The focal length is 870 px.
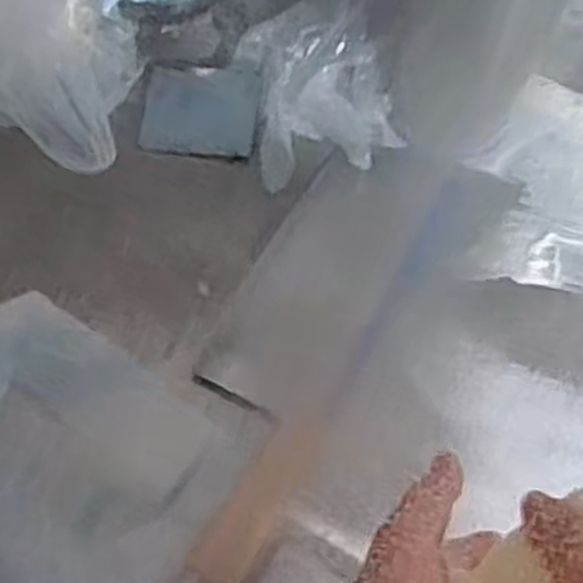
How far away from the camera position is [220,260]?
59.8 centimetres

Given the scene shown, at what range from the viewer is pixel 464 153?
0.64 meters

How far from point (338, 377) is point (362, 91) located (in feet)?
0.74

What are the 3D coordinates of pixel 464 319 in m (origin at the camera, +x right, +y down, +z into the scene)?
(0.112, 0.019, 0.586)

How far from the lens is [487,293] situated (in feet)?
1.96

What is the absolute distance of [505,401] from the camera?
22.35 inches

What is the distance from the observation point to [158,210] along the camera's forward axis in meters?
0.62

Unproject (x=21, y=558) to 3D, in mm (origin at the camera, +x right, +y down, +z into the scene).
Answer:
(-159, 157, 498)

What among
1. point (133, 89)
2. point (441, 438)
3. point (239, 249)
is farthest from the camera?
point (133, 89)

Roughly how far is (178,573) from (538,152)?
39.4cm

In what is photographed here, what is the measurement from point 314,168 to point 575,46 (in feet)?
0.66

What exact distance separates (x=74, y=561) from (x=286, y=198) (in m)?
0.28

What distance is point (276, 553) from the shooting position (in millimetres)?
504

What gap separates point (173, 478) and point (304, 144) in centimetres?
26.4

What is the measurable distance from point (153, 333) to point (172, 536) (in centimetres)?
13.4

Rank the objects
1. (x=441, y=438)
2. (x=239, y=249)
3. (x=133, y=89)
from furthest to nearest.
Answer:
(x=133, y=89)
(x=239, y=249)
(x=441, y=438)

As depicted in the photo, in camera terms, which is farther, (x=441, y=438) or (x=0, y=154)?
(x=0, y=154)

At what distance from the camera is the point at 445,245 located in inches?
23.91

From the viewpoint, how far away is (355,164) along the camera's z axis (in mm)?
628

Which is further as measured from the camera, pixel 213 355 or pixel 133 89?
pixel 133 89

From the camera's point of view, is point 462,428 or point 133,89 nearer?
point 462,428

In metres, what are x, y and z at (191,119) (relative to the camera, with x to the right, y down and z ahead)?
(-0.076, -0.130, 0.655)

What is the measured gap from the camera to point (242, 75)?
26.12 inches
